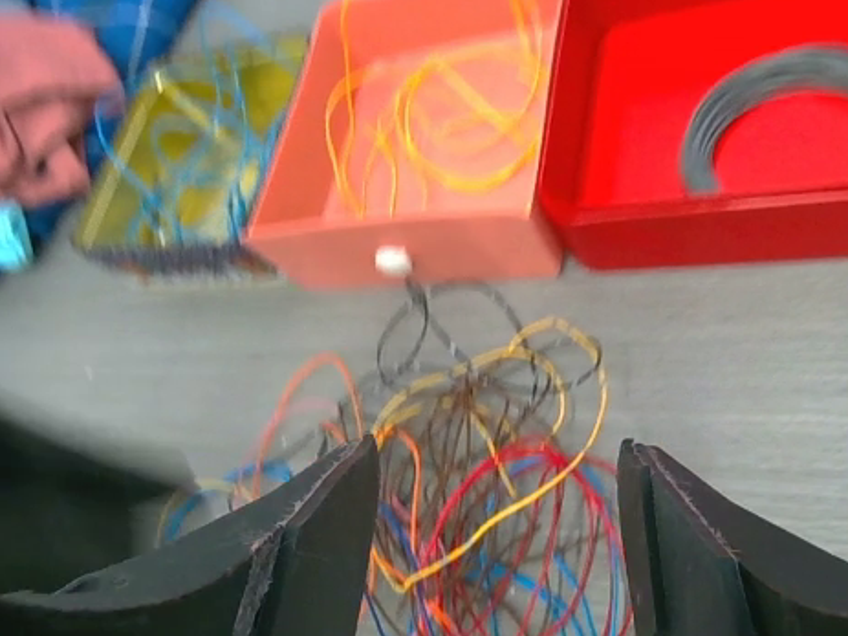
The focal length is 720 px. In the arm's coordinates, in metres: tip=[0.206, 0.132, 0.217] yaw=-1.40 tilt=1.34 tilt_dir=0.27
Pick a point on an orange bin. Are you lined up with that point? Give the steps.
Orange bin: pixel (475, 13)
Spot straight below the gripper: (684, 602)
Error right in the picture ≈ -0.095 m
Error up in the picture ≈ 0.382 m
Picture right, in the arm's axes = (cos(yaw), sin(yaw)) = (cos(-1.40), sin(-1.40)) = (0.170, -0.985)
Picture up, in the arm's axes = (-sin(yaw), cos(yaw)) = (0.985, 0.170)
Move = error right * picture right + error up * picture up = -0.095 * (0.170, -0.985) + 0.382 * (0.985, 0.170) = (0.360, 0.159) m
New position = tip + move = (0.206, 0.132) + (0.360, 0.159) = (0.566, 0.291) m
Length of the move = sqrt(0.360^2 + 0.159^2) = 0.394 m
Lined up (within 0.02 m)? 0.394 >= 0.02, so no
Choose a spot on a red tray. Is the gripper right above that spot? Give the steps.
Red tray: pixel (662, 13)
Spot straight below the gripper: (684, 602)
Error right in the picture ≈ 0.023 m (measured in the arm's xy plane; from this camera angle, the point appears left of the landing spot)
Error up in the picture ≈ 0.352 m
Picture right, in the arm's axes = (cos(yaw), sin(yaw)) = (cos(-1.40), sin(-1.40)) = (0.170, -0.985)
Picture up, in the arm's axes = (-sin(yaw), cos(yaw)) = (0.985, 0.170)
Move = error right * picture right + error up * picture up = 0.023 * (0.170, -0.985) + 0.352 * (0.985, 0.170) = (0.351, 0.037) m
New position = tip + move = (0.206, 0.132) + (0.351, 0.037) = (0.557, 0.169) m
Length of the move = sqrt(0.351^2 + 0.037^2) = 0.353 m
Lined up (within 0.02 m)? 0.353 >= 0.02, so no
